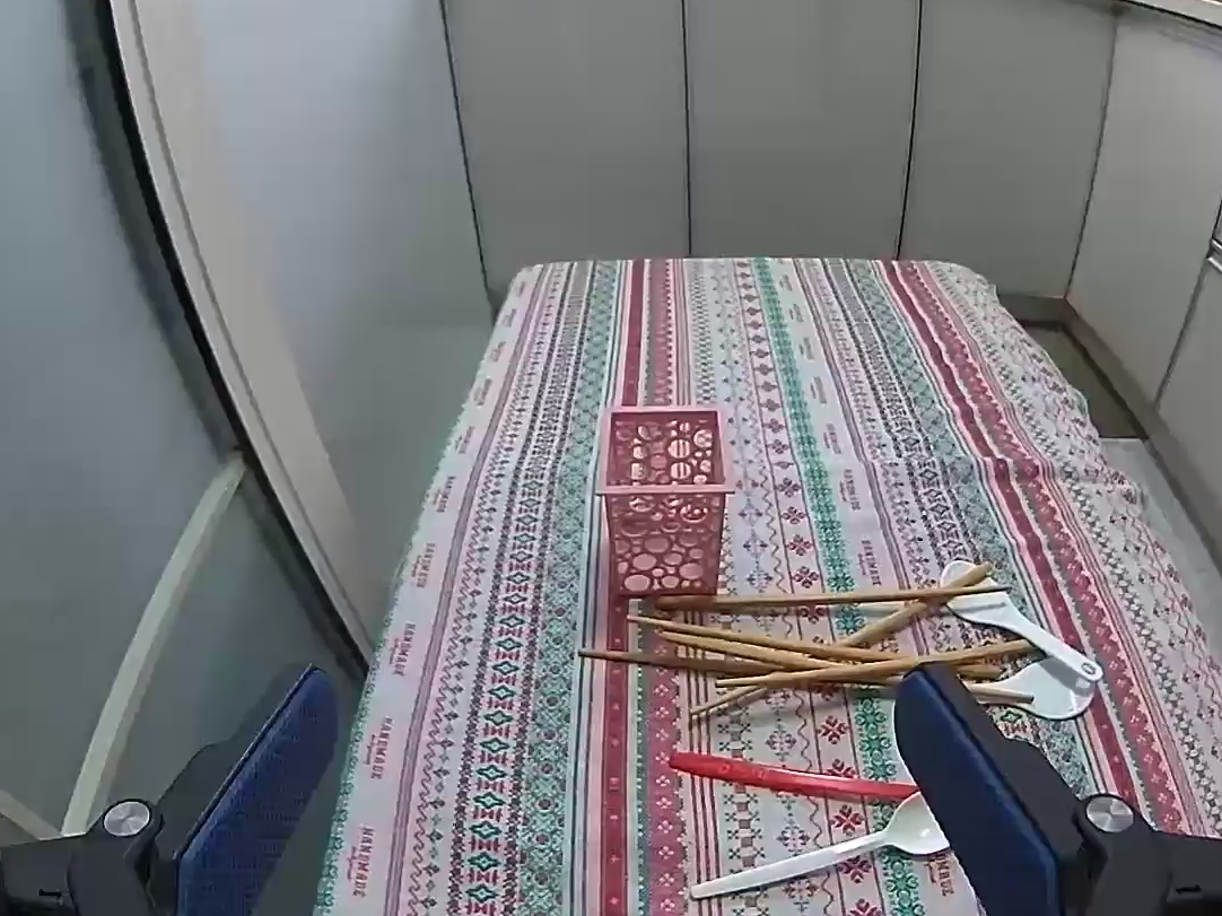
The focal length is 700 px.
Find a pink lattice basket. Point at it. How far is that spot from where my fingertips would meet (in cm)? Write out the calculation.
Where the fingertips would meet: pixel (621, 656), depth ~ 13.1 cm
Pink lattice basket: pixel (645, 540), depth ~ 41.5 cm
Ahead = object depth - fingertip depth = 41.5 - 13.1 = 28.4 cm
Right of the fingertips ~ 1.4 cm
Down from the fingertips ~ 0.4 cm
Distance = sqrt(ahead**2 + right**2 + down**2) = sqrt(28.4**2 + 1.4**2 + 0.4**2) = 28.4 cm
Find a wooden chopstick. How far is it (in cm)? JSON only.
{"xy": [971, 581], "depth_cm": 43.4}
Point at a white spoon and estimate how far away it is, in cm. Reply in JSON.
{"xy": [909, 830], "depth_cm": 31.4}
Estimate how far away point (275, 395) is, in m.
0.41
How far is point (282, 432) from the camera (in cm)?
42.3
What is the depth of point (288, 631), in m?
0.45
